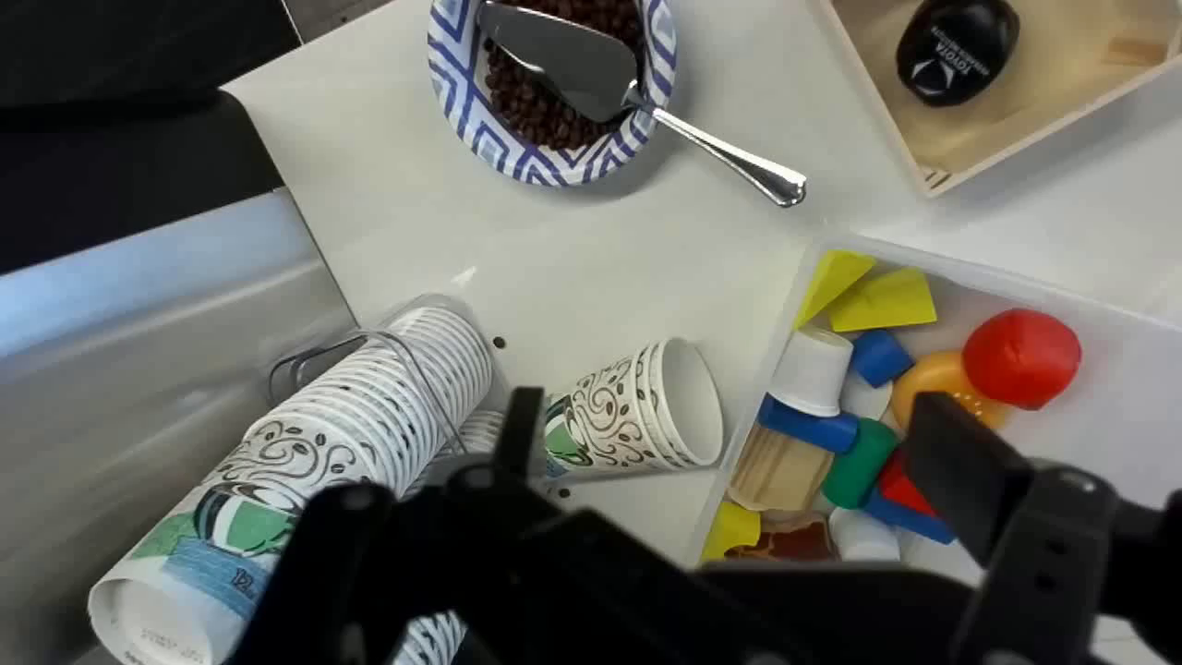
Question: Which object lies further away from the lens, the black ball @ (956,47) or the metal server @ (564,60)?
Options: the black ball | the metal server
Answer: the metal server

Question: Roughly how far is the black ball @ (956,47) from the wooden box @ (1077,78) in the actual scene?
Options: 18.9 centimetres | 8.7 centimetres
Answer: 8.7 centimetres

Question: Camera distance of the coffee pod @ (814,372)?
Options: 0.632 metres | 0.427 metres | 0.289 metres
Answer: 0.427 metres

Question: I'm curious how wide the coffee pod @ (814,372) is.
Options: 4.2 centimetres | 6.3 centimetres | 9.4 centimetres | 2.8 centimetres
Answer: 4.2 centimetres

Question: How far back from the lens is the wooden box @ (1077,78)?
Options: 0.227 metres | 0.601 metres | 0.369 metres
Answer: 0.369 metres

